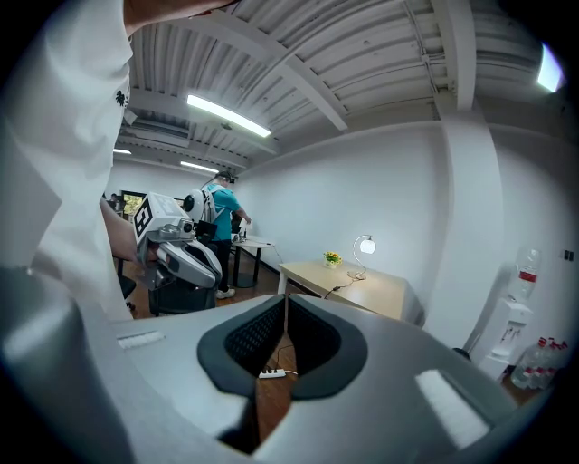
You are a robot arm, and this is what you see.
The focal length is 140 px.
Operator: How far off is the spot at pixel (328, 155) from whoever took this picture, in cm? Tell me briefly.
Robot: 185 centimeters.
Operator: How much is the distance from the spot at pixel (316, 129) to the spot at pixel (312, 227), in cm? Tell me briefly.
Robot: Straight line: 170 centimeters.
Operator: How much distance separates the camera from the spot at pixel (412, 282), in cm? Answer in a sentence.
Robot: Its depth is about 101 centimeters.
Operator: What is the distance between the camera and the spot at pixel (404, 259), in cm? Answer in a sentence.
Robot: It's about 110 centimeters away.
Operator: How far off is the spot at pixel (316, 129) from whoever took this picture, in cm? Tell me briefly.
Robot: Roughly 204 centimeters from the viewpoint.
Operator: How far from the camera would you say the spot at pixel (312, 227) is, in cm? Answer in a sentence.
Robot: That's 198 centimeters.
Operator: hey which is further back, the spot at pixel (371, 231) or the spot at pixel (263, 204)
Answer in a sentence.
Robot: My answer is the spot at pixel (263, 204).
